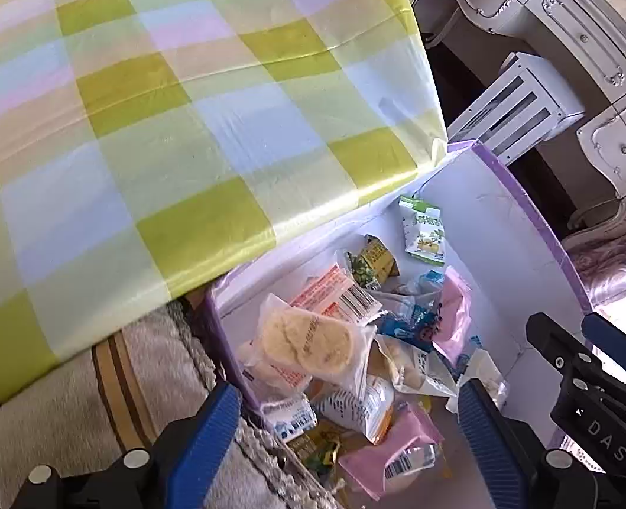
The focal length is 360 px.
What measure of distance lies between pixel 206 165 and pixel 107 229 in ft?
0.19

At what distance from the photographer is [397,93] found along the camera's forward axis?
0.787ft

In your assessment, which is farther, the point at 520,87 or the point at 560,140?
the point at 560,140

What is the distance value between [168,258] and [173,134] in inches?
2.69

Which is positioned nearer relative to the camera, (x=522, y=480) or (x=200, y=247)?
(x=522, y=480)

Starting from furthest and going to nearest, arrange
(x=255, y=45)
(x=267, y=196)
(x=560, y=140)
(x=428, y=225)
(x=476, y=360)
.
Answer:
(x=560, y=140) > (x=428, y=225) > (x=476, y=360) > (x=255, y=45) > (x=267, y=196)

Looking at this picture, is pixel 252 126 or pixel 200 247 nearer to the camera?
pixel 200 247

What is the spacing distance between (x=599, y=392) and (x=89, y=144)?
0.25m

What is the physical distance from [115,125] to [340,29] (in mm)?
172

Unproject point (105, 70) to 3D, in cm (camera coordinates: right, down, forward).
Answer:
(-12.6, -11.3, 17.2)

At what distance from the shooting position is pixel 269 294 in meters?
0.27

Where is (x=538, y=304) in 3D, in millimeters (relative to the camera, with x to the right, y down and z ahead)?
(252, 52, 350)

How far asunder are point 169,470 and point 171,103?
17.7 centimetres

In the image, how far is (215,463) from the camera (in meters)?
0.09

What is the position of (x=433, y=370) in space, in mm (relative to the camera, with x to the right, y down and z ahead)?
(96, 93, 271)

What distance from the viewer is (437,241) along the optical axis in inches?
14.43

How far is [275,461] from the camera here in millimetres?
125

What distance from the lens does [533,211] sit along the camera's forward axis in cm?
32.0

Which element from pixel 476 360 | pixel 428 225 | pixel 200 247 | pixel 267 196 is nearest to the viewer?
pixel 200 247

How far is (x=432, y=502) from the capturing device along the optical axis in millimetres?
249

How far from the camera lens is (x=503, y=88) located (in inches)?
36.40

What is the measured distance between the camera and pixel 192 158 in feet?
0.56

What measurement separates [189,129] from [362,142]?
10.3 cm
